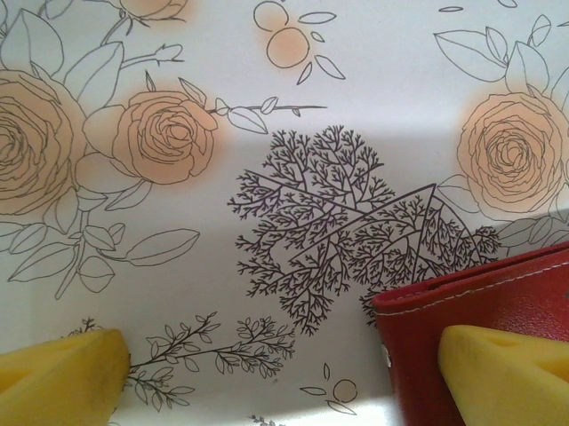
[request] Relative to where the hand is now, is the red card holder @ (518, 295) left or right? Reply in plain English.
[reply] Confirmed: right.
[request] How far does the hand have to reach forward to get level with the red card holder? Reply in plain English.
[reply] The red card holder is 5 mm ahead.
